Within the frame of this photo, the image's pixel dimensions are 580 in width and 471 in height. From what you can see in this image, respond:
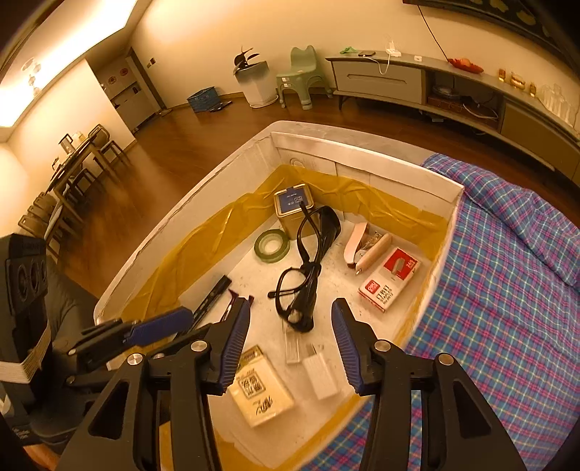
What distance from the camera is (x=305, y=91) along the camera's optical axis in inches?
56.33

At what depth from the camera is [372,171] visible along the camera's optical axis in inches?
7.26

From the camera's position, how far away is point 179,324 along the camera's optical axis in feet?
0.502

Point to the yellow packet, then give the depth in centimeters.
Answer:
(261,395), 17.4 centimeters

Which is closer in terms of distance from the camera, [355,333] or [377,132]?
[355,333]

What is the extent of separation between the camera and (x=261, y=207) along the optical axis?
28.9 cm

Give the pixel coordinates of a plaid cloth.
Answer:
(508, 272)

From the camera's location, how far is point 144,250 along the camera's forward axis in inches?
7.55

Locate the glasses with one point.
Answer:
(305,268)

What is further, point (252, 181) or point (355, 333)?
point (252, 181)

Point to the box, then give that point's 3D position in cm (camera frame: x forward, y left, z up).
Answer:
[366, 159], at (18.1, -6.9, 7.7)

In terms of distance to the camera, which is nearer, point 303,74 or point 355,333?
point 355,333

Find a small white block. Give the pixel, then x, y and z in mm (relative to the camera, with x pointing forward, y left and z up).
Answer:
(321, 373), at (170, -27, -111)

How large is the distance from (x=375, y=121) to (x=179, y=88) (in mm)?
3487

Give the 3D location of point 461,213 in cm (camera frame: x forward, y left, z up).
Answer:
(24.2, -24.0, 4.5)

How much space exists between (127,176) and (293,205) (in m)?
2.820

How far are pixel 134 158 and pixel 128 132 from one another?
1156 millimetres

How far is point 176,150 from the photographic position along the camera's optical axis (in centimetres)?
189.9

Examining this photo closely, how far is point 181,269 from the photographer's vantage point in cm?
23.5

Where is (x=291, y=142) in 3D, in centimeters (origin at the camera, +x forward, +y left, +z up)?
(23.2, -0.2, 11.6)

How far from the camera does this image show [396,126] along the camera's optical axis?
1.145 metres

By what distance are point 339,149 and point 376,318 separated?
0.565 feet

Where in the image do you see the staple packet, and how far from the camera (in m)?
[390,279], 0.214 m
